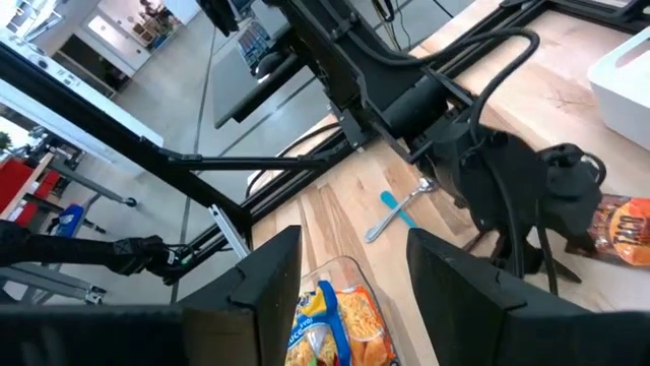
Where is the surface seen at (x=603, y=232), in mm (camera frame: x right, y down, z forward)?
(305, 51, 358)

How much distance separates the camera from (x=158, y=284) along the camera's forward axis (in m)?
2.571

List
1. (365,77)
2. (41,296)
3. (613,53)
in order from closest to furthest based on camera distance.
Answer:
(365,77)
(613,53)
(41,296)

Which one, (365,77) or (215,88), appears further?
(215,88)

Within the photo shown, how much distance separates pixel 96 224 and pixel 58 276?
125.4cm

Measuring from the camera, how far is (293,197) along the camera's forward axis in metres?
0.725

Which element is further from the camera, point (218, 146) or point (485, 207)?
point (218, 146)

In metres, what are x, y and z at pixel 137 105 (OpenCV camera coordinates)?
(-2.946, -1.262, 5.122)

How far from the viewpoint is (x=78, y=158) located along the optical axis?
15.802 feet

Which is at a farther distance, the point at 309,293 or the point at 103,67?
the point at 103,67

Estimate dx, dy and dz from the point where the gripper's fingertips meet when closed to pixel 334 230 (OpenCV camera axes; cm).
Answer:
(0.5, 6.2, 49.0)

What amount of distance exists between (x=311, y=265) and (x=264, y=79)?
2.226 ft

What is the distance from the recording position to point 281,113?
2.868 metres

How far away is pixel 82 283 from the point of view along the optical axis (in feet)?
10.037

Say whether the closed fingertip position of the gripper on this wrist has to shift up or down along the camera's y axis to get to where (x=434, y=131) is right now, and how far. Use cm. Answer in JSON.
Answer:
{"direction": "up", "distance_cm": 6.8}

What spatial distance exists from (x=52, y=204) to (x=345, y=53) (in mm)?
4426

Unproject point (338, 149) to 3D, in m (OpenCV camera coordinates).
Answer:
(0.026, -0.074, 0.684)

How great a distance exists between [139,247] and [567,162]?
2.615 ft

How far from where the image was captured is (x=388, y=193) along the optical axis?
0.570 m

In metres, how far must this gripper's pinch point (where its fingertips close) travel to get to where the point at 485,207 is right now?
0.180

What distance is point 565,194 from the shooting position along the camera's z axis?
275mm

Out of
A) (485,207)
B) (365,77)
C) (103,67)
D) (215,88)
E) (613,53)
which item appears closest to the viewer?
(485,207)

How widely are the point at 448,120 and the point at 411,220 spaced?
0.241 m

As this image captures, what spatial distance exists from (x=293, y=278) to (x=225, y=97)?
1.184 metres

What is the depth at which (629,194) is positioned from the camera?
36.4 cm

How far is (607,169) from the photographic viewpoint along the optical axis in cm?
39.0

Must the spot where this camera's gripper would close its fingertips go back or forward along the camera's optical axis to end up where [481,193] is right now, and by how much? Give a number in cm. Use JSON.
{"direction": "forward", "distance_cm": 14.0}
